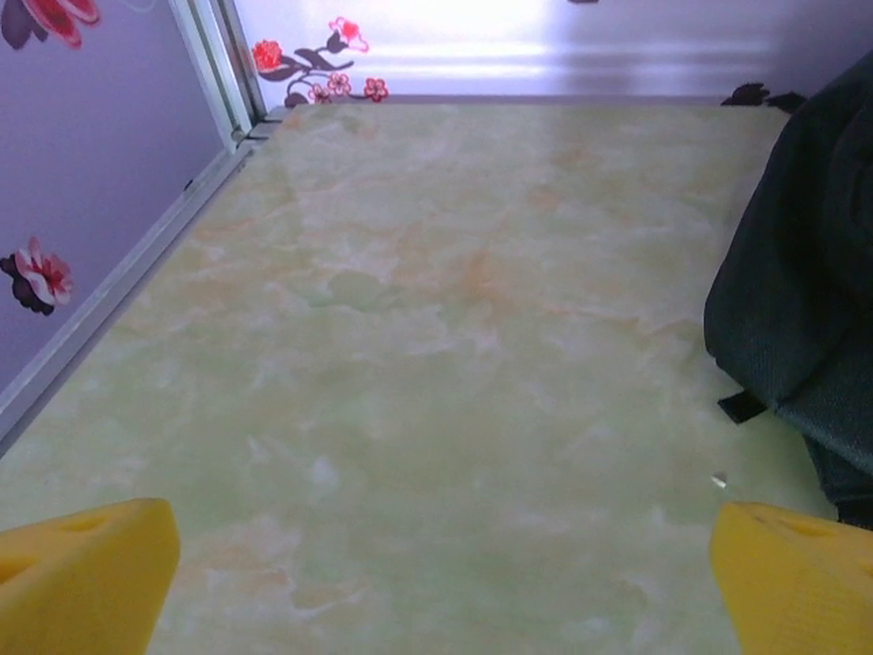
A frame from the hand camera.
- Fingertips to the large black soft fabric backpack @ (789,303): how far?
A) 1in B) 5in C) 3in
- B
